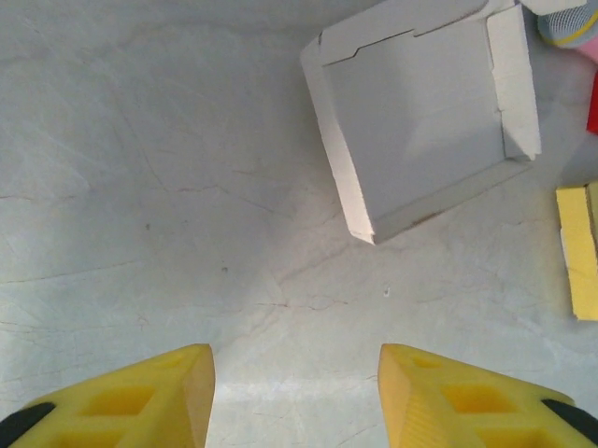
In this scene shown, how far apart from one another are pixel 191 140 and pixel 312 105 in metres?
0.099

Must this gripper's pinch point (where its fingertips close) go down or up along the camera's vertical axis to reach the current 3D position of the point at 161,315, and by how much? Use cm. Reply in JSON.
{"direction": "down", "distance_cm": 2.6}

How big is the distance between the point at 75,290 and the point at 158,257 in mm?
55

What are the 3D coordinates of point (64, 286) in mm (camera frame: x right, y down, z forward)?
(-147, 39, 232)

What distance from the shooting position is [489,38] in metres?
0.328

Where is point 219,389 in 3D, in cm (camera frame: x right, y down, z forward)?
(-5.4, 11.8, 26.2)

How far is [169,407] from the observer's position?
0.209 ft

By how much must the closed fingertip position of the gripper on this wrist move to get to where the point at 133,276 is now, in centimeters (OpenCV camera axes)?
(-10.9, 0.0, 15.3)

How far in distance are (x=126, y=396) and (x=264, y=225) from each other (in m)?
0.207

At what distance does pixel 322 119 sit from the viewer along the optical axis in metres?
0.270

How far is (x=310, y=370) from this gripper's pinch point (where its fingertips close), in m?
0.207

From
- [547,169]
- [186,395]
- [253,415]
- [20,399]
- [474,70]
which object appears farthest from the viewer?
[547,169]

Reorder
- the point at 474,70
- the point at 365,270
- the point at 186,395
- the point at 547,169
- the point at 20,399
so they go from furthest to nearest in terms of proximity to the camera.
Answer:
the point at 547,169 > the point at 474,70 > the point at 365,270 > the point at 20,399 > the point at 186,395

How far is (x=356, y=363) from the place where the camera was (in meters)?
0.297

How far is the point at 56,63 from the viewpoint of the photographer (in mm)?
233

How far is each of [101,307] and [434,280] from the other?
264mm

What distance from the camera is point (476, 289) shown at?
33.7 cm

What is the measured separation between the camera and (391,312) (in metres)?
0.308

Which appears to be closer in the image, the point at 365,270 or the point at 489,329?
the point at 365,270

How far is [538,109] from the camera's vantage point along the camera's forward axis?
0.365 metres

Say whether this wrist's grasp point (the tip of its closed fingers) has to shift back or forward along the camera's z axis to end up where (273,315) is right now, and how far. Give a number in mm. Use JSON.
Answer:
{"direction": "forward", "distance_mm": 183}

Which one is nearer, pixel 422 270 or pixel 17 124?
pixel 17 124

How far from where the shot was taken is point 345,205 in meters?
0.284

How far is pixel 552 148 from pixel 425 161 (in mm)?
165

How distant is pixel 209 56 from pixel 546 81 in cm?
33.5

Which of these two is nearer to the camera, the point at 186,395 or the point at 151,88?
the point at 186,395

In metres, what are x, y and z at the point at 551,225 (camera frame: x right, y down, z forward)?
(0.262, 0.000, 0.368)
